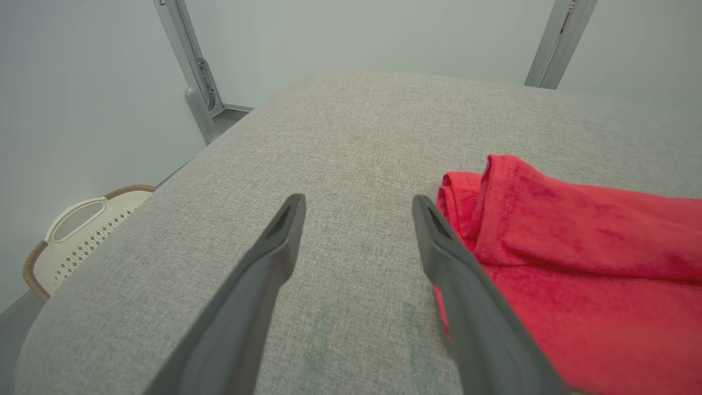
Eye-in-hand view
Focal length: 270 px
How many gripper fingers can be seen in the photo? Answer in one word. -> Two
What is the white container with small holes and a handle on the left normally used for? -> Holding laundry or other items
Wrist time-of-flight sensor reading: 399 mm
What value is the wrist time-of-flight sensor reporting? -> The wrist time-of-flight sensor is reporting 399 mm.
Out of the surface at [79, 344] and the white basket @ [77, 230], which one is the farther away? -> white basket @ [77, 230]
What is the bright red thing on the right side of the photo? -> It is a folded piece of soft red cloth.
